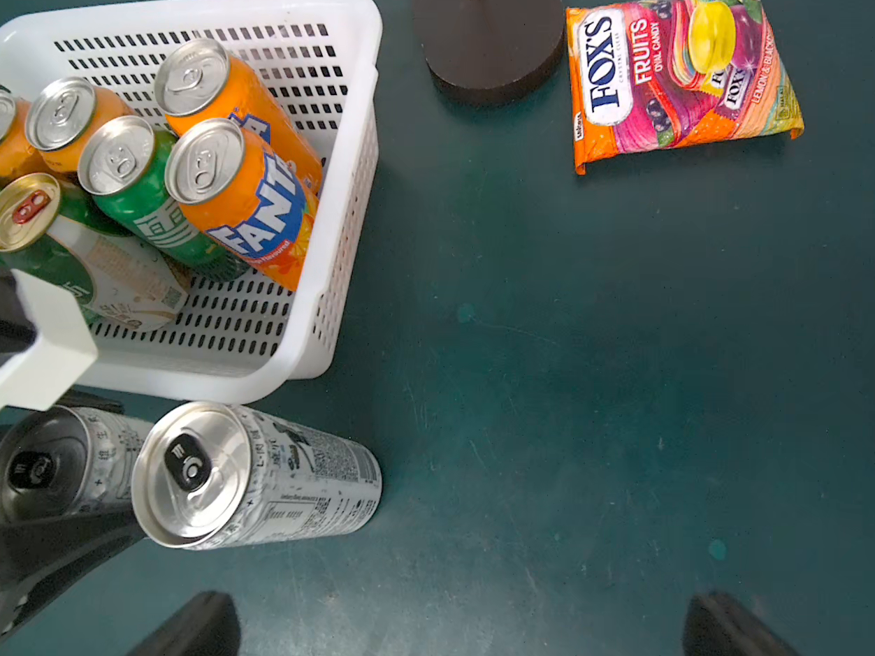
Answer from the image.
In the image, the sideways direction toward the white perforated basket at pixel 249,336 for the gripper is left.
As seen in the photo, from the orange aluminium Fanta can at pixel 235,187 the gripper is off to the right.
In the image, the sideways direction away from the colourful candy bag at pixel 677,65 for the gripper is left.
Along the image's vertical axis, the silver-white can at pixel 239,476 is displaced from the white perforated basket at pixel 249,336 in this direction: down.
